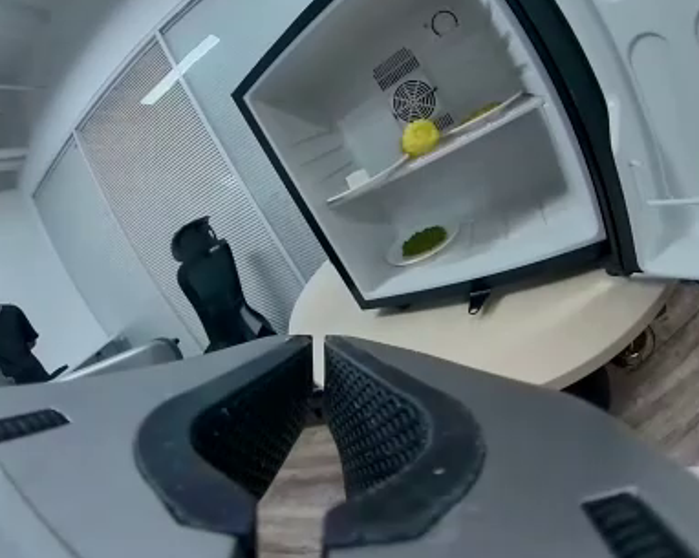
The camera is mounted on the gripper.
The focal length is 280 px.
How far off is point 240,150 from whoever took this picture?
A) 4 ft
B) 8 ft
A
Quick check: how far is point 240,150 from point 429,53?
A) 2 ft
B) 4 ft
B
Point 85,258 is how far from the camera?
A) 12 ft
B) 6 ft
B
